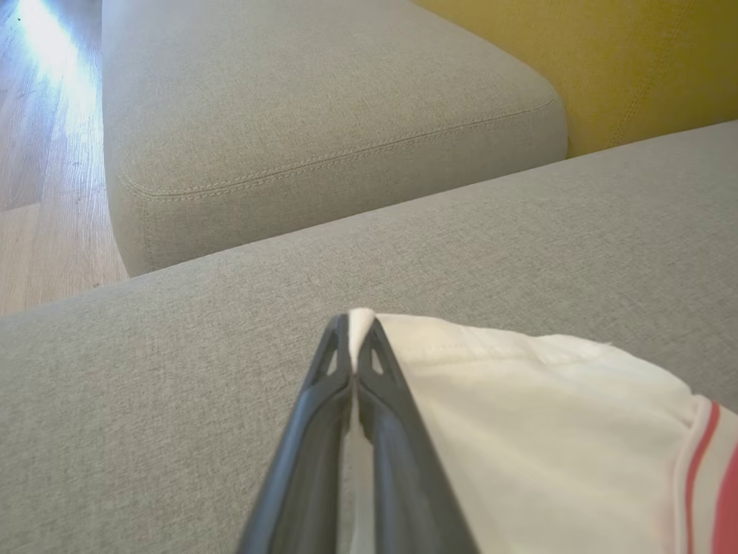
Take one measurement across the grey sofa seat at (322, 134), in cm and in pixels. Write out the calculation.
Actual size ~ 55.3 cm
Opposite edges: (104, 137), (566, 131)
Size in pixels = sqrt((566 - 104)**2 + (137 - 131)**2) = 462 px
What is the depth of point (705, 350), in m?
0.170
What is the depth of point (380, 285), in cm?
20.7
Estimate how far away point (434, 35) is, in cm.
52.7
